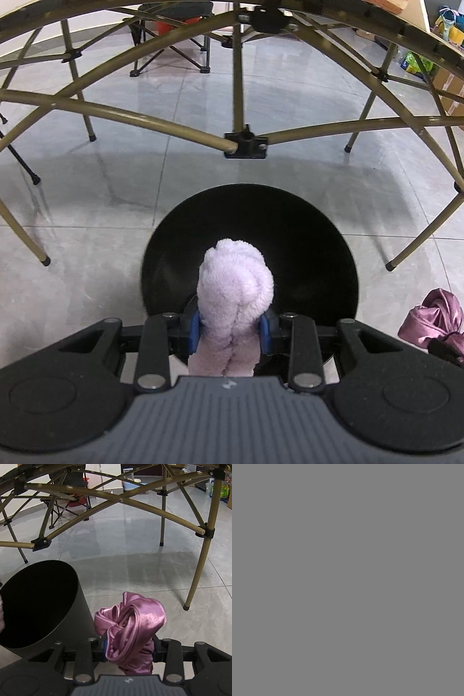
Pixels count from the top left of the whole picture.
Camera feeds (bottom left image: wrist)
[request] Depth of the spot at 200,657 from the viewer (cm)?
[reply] Somewhere near 6.4 centimeters.
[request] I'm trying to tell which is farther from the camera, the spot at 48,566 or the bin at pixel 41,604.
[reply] The bin at pixel 41,604, it's more distant.
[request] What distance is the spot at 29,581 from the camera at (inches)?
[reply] I'd say 13.8 inches.
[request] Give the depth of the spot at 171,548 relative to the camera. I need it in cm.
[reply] It's about 79.3 centimeters away.
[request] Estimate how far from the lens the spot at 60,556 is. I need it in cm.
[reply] Looks like 83.7 centimeters.
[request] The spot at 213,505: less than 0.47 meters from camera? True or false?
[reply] True
